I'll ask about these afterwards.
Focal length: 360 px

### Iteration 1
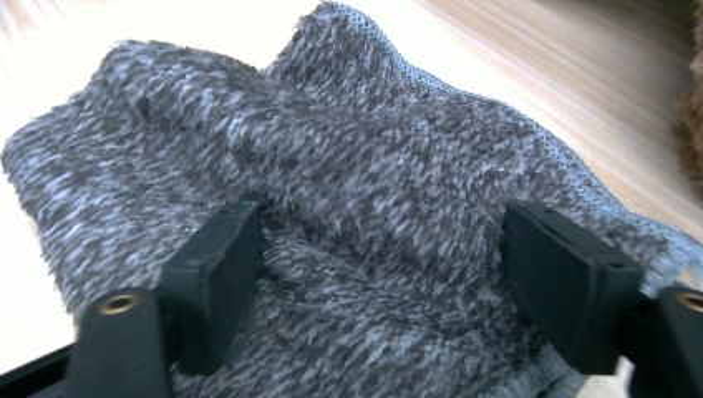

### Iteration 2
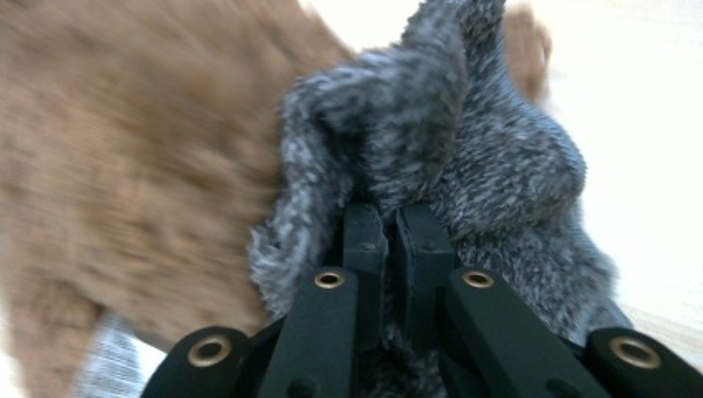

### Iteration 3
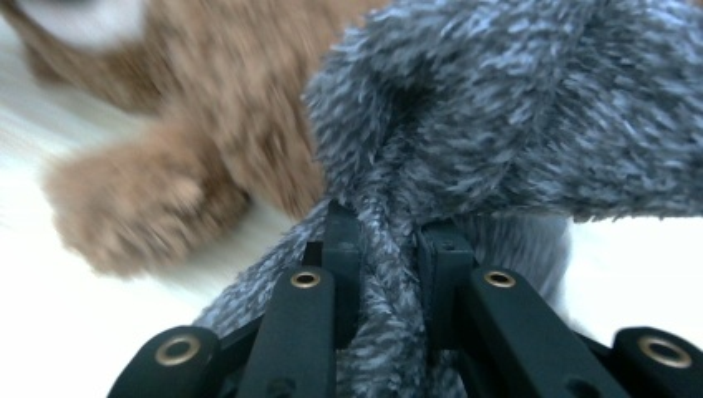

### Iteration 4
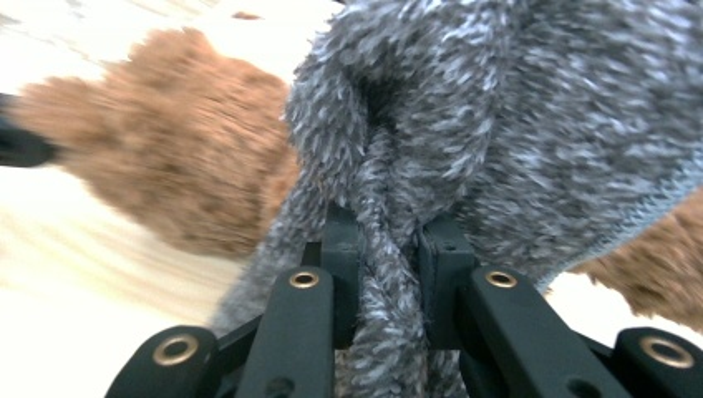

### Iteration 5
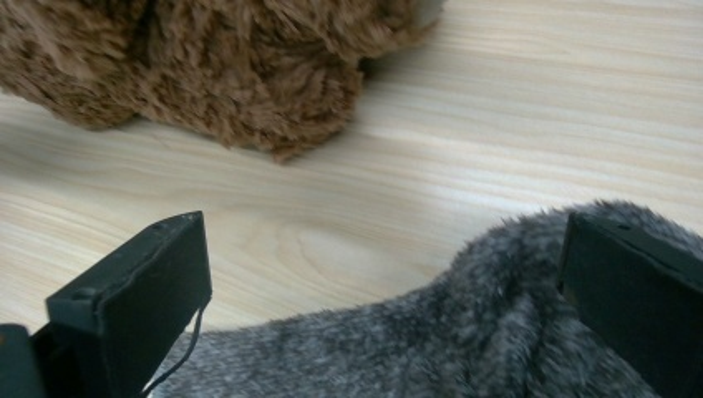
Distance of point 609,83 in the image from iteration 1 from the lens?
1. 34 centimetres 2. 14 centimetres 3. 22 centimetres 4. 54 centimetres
2
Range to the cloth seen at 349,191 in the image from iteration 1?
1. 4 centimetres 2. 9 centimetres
2
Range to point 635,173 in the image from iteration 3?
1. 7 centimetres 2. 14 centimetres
1
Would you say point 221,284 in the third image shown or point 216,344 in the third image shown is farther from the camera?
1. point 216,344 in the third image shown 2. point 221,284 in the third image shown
2
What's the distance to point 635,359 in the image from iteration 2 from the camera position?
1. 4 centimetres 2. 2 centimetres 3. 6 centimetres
3
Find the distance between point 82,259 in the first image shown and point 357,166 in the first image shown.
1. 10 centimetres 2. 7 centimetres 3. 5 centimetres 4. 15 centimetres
2
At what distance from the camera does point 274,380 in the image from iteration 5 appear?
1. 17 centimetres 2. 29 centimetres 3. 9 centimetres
1
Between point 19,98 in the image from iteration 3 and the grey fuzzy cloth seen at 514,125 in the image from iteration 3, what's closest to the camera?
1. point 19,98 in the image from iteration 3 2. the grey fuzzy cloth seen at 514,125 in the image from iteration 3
2
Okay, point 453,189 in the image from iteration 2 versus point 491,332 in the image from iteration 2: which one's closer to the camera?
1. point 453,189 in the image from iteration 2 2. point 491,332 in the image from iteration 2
2
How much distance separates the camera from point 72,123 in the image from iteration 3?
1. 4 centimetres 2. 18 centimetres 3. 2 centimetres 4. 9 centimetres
2
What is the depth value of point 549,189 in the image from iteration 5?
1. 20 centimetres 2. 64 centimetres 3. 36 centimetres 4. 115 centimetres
1
